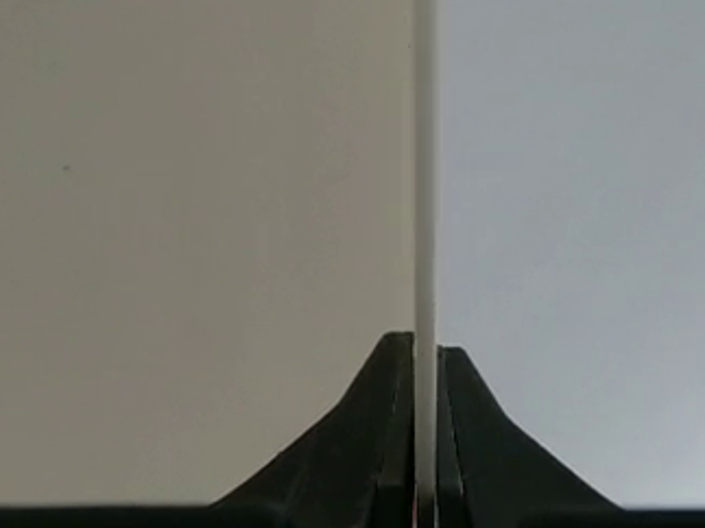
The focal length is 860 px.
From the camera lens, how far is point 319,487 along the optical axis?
8.2cm

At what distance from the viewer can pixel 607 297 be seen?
0.692m

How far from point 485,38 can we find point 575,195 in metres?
0.143

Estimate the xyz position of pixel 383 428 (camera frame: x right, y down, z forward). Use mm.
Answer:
(4, 19, 99)

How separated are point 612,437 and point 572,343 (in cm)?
12.8

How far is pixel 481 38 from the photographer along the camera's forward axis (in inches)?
22.53

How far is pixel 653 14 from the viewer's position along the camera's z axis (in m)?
0.541

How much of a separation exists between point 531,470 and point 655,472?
80.6 centimetres

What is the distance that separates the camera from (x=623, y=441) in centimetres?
79.6

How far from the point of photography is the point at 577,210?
2.111ft

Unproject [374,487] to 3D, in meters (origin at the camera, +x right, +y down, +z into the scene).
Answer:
(0.002, 0.021, 0.082)

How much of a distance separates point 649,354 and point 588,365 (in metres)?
0.053

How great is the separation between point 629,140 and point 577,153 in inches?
1.52

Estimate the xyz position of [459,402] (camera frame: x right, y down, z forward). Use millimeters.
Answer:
(13, 17, 106)

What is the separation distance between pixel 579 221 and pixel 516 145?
8.4 centimetres

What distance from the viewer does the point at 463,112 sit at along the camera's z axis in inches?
23.89

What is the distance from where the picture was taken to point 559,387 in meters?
0.760

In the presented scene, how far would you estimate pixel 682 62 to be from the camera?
1.827ft
